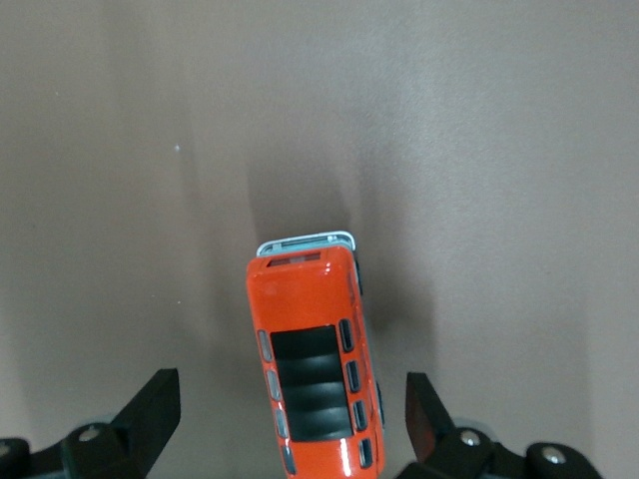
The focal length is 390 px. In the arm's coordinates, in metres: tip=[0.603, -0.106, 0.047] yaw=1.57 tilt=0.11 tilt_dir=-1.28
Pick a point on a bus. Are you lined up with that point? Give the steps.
Bus: pixel (315, 350)
Going straight down, the gripper lands at: (296, 381)
Error right in the image: about 0.008 m
Error up in the image: about 0.016 m
Image right, in the arm's axes = (cos(yaw), sin(yaw)) = (cos(1.57), sin(1.57)) = (0.001, 1.000)
Image up, in the arm's axes = (-sin(yaw), cos(yaw)) = (-1.000, 0.001)
Move = error right * image right + error up * image up = 0.008 * (0.001, 1.000) + 0.016 * (-1.000, 0.001) = (-0.016, 0.008) m
Goal = tip + move = (0.603, -0.106) + (-0.016, 0.008) = (0.587, -0.098) m
Distance to move = sqrt((-0.016)^2 + 0.008^2) = 0.018 m
Lined up (within 0.02 m)? 0.018 < 0.02, so yes
